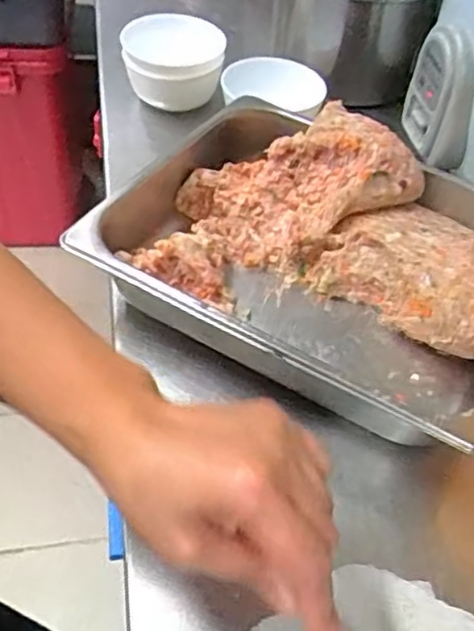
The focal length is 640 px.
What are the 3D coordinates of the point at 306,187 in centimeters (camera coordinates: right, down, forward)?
(6.1, -11.2, 55.7)

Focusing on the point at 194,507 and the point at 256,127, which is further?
the point at 256,127

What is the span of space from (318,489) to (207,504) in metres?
0.059

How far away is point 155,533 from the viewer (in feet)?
0.917

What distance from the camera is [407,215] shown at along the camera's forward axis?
1.728 ft

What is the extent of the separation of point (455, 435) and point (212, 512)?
171 mm

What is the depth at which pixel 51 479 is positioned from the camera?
1.340 m

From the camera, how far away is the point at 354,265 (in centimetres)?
51.3

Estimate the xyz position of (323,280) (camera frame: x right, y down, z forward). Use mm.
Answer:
(71, -29, 515)

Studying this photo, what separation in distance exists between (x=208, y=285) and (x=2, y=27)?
1.073m

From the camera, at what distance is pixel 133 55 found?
0.658 m

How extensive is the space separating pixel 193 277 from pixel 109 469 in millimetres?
230

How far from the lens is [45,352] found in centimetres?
31.8

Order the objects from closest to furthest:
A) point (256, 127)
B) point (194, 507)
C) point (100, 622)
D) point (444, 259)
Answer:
point (194, 507) → point (444, 259) → point (256, 127) → point (100, 622)

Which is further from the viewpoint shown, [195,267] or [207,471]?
[195,267]

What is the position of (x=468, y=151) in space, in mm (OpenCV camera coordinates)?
(210, -149, 566)

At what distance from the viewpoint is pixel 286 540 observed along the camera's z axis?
0.265m

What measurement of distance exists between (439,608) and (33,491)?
1.119 meters

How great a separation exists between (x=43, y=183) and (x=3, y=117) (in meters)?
0.175

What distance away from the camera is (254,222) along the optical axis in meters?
0.554

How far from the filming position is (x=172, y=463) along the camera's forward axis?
11.07 inches

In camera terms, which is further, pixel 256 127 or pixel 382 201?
pixel 256 127

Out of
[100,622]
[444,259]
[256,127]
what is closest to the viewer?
[444,259]
